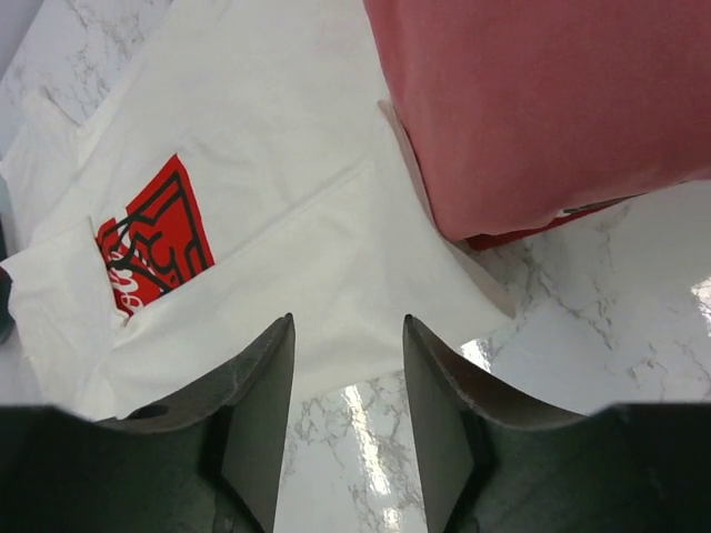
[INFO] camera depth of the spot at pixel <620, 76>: 13.1 cm
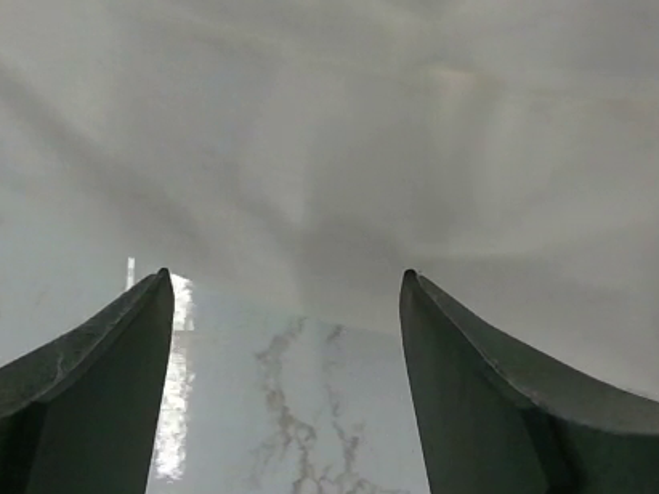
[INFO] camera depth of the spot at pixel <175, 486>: 24.3 cm
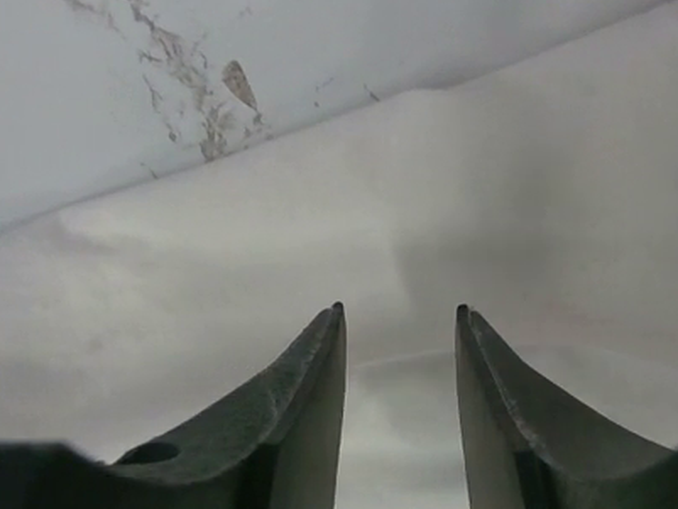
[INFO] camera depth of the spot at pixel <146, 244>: 21.3 cm
